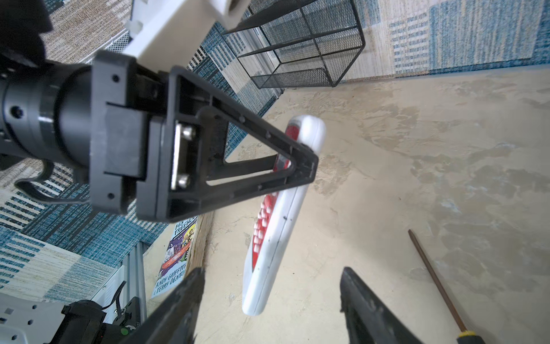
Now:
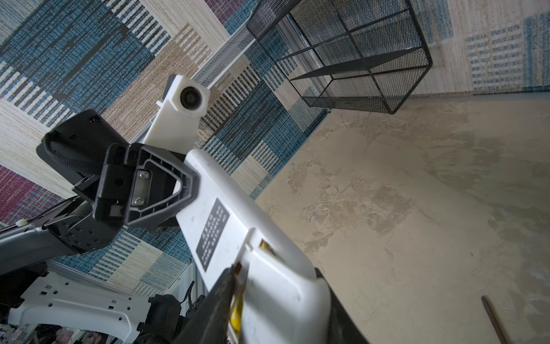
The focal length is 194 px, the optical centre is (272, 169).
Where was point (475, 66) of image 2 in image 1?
[396, 50]
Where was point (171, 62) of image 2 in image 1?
[88, 16]
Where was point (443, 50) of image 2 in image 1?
[373, 34]
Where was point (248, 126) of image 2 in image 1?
hidden
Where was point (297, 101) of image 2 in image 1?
[246, 84]
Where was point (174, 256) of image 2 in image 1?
[97, 260]
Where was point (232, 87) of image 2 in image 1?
hidden
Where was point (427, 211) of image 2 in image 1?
[365, 170]
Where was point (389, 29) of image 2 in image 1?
[330, 12]
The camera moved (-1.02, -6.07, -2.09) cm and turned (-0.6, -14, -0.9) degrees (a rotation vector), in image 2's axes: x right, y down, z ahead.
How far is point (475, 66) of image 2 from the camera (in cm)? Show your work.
Match in image 1: (396, 50)
Lens distortion: small, but non-square pixels can throw off triangulation
Estimated depth ≈ 36.1 cm
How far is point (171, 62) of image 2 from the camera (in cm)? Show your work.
Match in image 1: (88, 16)
Lens distortion: small, but non-square pixels can throw off triangulation
Estimated depth ≈ 57.7 cm
